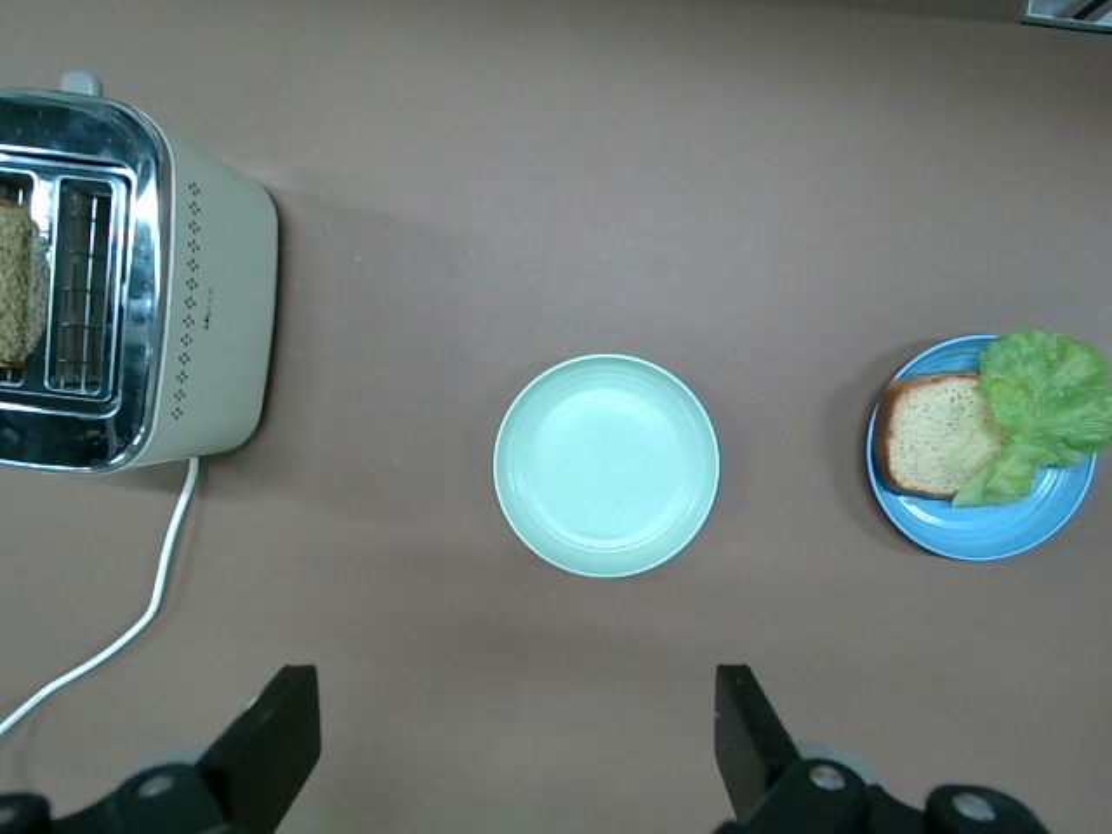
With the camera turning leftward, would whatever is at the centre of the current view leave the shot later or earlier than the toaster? Earlier
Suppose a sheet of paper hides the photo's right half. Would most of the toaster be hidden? No
